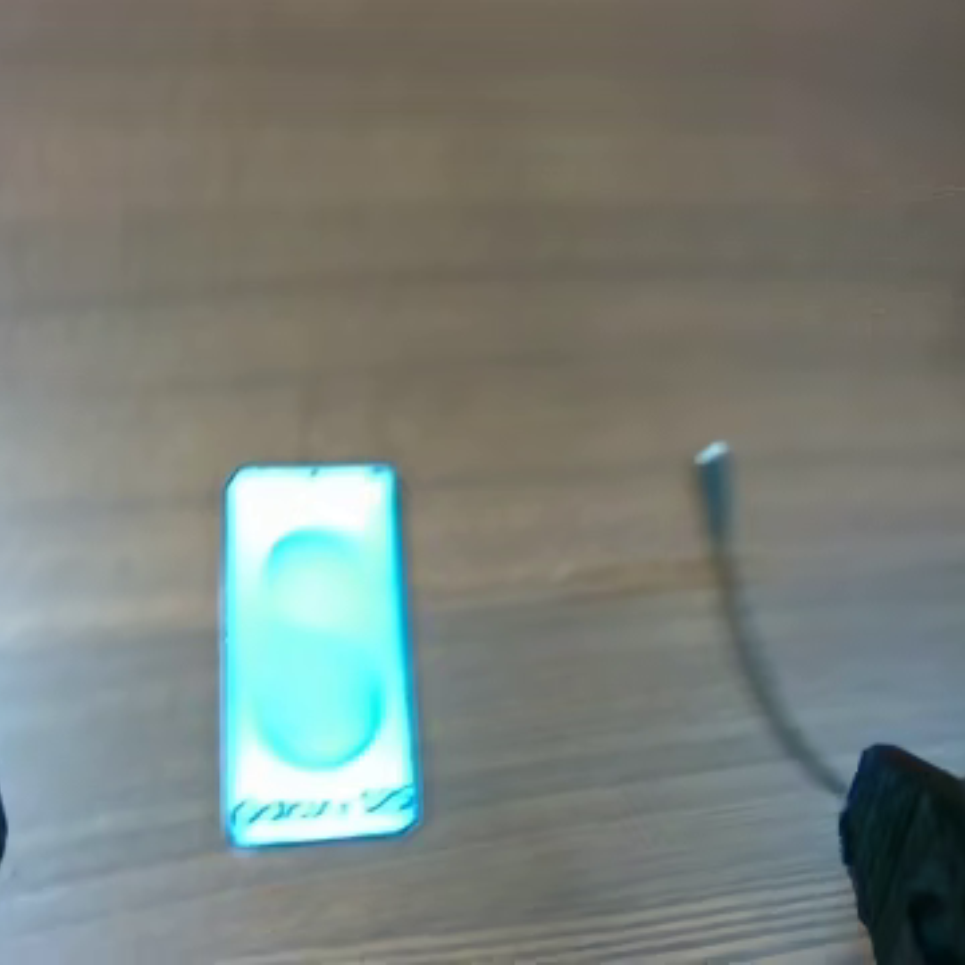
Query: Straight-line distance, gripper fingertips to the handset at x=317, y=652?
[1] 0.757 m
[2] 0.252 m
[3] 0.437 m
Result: [2]
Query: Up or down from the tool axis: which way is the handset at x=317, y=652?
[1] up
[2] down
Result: [2]
